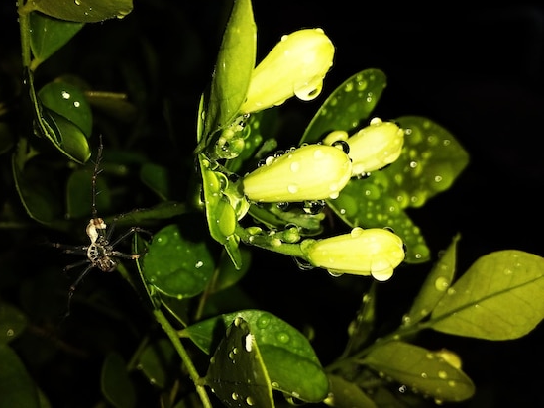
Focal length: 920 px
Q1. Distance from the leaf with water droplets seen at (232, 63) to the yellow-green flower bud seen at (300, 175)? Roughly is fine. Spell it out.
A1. seventeen millimetres

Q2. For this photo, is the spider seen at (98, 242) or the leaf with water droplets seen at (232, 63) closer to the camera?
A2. the leaf with water droplets

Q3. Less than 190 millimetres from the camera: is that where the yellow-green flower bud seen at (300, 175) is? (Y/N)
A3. Y

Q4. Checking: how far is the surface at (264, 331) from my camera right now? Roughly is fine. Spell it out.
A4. one hundred eighteen millimetres

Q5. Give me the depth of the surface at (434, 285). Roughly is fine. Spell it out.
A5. one hundred thirty-two millimetres

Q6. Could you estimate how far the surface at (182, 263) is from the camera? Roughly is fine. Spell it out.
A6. one hundred twenty-two millimetres

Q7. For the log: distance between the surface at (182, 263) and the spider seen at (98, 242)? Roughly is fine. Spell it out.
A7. thirteen millimetres

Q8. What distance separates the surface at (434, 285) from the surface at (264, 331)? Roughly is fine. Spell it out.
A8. twenty-nine millimetres

